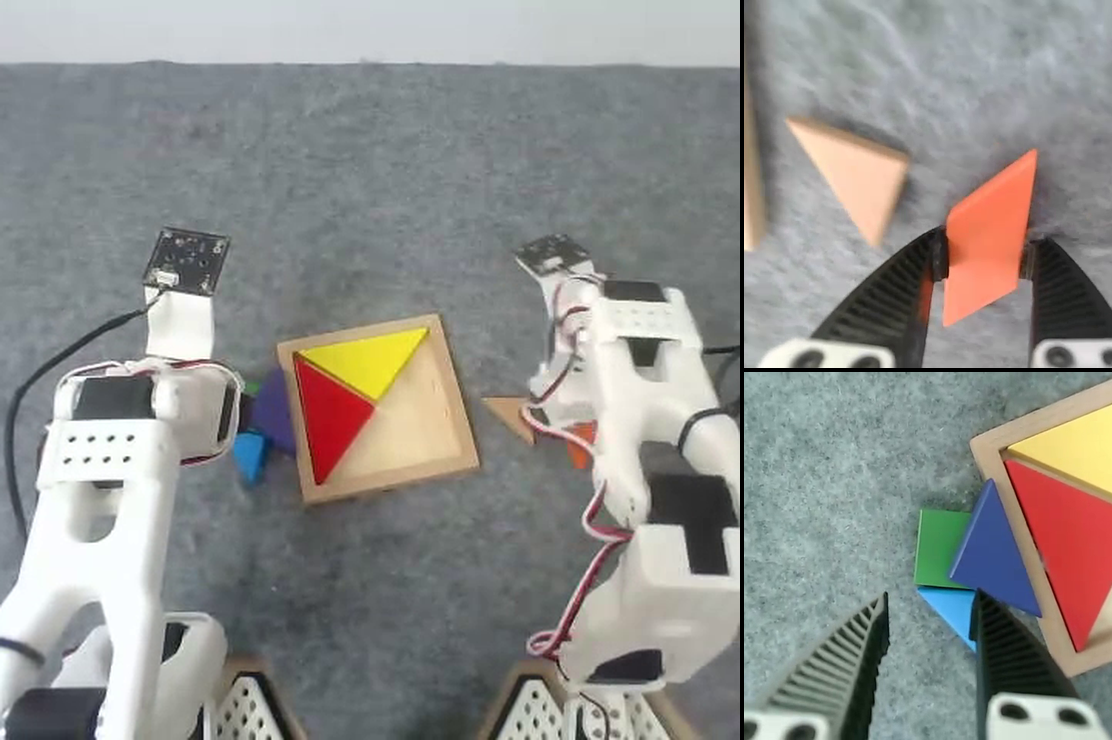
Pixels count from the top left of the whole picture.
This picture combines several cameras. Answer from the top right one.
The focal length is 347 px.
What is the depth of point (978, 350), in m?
0.155
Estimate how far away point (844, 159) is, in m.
0.105
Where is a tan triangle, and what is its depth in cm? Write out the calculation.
Pixel: (854, 173)
Edge pixels: (828, 184), (885, 146)
Span in the image = sqrt((885 - 828)^2 + (184 - 146)^2) = 69 px
True span ≈ 2.1 cm
Depth = focal length * true span / span in the image = 347 * 2.1 / 69 = 10.6 cm
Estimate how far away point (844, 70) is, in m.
0.102
